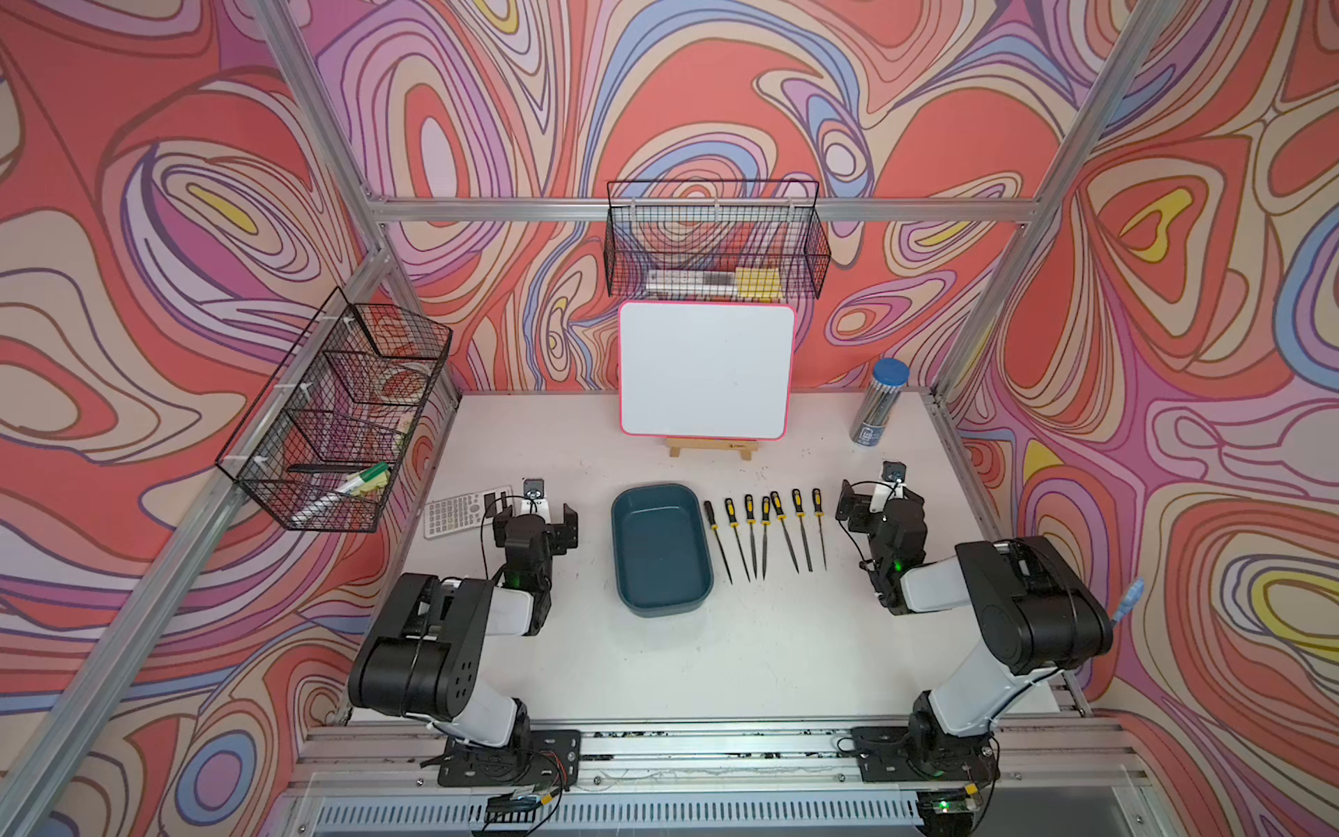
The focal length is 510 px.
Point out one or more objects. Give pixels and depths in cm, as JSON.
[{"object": "aluminium base rail", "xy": [632, 777], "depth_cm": 73.8}, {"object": "pink framed whiteboard", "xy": [687, 369], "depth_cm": 102.6}, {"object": "aluminium frame back bar", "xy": [1012, 210], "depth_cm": 91.2}, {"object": "yellow box in basket", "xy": [753, 284], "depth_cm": 83.5}]
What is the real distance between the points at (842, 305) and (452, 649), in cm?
96.9
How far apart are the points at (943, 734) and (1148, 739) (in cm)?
35.4
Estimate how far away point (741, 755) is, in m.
0.764
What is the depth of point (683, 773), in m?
0.738
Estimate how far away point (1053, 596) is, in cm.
50.7
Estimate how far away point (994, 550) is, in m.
0.537
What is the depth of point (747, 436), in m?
1.065
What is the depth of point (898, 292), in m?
1.068
